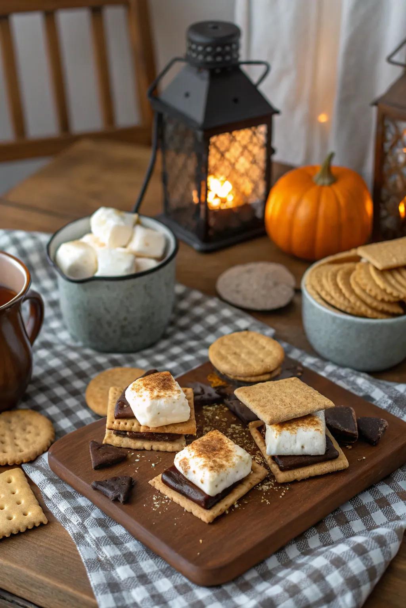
Would you mind estimating how wide the white marshmallow at (213, 462) is, in millimetres?
=> 44 mm
Is the bowl of marshmallows at (115, 278)'s width under 200 mm?
=> Yep
Distance of the square cracker at (222, 503) relative to the gray stone coaster at (257, 285), in millimetres?
=> 280 mm
So how long's the gray stone coaster, in millimetres?
=> 71 mm
